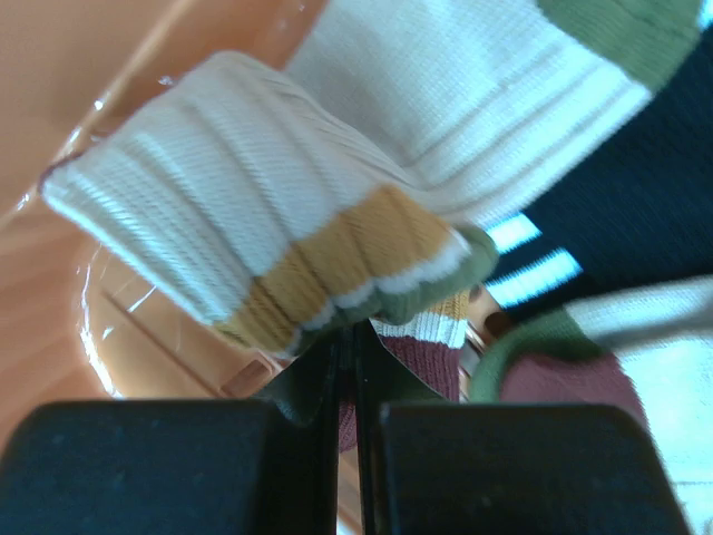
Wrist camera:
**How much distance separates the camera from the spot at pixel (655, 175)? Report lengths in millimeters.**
Relative to the camera, the spot at pixel (655, 175) sits at a depth of 119 mm.

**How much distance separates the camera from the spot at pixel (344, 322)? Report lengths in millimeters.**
Relative to the camera, the spot at pixel (344, 322) sits at a depth of 107 mm.

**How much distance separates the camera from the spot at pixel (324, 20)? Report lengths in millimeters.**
Relative to the camera, the spot at pixel (324, 20) sits at a depth of 117 mm.

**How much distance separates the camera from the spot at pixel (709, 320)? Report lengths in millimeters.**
Relative to the camera, the spot at pixel (709, 320) sits at a depth of 117 mm.

